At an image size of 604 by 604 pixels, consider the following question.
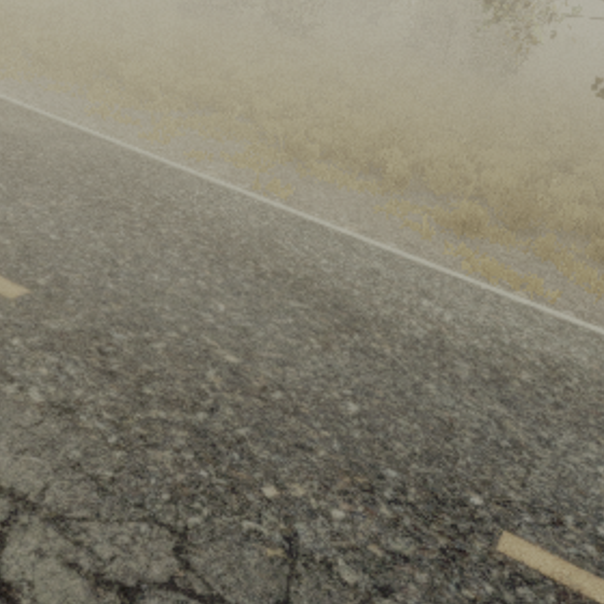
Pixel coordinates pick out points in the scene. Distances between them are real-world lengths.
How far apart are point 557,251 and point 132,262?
5.88m

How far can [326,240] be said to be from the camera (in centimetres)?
816

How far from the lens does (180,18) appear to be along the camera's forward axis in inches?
787

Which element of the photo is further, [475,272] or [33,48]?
[33,48]

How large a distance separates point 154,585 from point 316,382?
1.97 m

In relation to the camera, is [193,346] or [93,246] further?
[93,246]

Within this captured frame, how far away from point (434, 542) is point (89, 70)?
11143mm

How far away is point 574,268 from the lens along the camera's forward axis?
903 centimetres

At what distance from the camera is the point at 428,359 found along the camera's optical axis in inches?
244

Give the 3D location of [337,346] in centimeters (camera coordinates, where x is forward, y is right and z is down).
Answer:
(614, 34, 33)

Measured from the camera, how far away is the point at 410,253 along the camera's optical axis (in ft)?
28.3

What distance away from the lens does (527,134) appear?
48.9 feet

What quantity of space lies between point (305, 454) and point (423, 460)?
2.71ft

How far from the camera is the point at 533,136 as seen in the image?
48.2ft

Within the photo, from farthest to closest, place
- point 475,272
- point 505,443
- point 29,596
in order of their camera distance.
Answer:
point 475,272 > point 505,443 > point 29,596

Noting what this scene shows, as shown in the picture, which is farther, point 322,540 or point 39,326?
point 39,326

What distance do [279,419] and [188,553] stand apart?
119 centimetres

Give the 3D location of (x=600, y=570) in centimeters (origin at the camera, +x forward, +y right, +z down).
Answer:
(443, 185, 159)

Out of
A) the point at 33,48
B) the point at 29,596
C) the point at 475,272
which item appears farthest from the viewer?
the point at 33,48

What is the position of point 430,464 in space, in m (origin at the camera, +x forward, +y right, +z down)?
(5.03, 0.92, 1.07)

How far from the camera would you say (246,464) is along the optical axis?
4.82m

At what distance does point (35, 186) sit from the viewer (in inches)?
315

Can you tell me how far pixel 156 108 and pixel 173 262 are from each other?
6.19 meters
